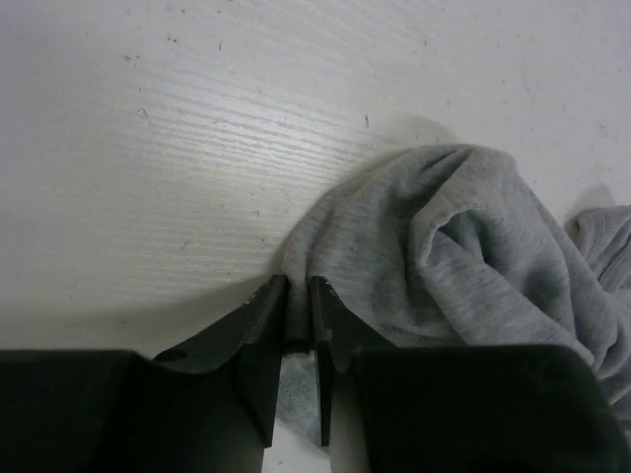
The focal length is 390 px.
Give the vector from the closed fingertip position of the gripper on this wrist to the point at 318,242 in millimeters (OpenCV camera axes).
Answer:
(9, -16, 2)

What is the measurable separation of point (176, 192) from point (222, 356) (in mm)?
74

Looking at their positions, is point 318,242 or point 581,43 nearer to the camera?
point 318,242

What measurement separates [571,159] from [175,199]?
0.250 m

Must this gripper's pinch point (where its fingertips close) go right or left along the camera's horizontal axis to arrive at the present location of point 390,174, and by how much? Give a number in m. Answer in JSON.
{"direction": "right", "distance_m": 0.038}

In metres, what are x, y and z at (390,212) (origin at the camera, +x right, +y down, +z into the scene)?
(0.034, -0.012, 0.158)

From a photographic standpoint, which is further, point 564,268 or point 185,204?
point 564,268

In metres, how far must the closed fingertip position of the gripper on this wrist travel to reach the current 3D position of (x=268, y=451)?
0.073

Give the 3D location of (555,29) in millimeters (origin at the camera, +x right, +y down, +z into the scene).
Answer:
(145, -125, 223)

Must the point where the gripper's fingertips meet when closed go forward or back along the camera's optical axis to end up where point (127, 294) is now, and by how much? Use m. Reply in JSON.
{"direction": "back", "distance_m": 0.023}

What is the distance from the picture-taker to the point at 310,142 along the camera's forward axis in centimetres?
15.3

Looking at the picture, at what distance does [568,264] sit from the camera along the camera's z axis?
18.0cm

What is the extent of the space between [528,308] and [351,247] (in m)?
0.071

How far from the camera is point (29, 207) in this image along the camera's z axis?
11.0 centimetres

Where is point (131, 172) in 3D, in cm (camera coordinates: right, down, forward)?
(-5.7, -2.2, 12.3)

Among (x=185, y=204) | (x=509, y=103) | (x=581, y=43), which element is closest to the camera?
(x=185, y=204)

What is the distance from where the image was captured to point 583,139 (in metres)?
0.252

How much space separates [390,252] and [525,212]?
0.056 meters

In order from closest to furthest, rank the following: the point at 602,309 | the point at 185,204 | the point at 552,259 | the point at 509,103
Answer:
the point at 185,204
the point at 552,259
the point at 602,309
the point at 509,103

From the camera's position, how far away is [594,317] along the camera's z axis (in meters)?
0.191

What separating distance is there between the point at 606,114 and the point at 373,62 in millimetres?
207

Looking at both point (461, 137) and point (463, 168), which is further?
point (461, 137)

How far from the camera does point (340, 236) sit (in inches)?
5.89

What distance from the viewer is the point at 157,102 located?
124 millimetres

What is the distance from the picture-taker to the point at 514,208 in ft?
0.488

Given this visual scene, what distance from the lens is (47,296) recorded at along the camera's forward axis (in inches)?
4.53

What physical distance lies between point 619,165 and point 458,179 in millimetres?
221
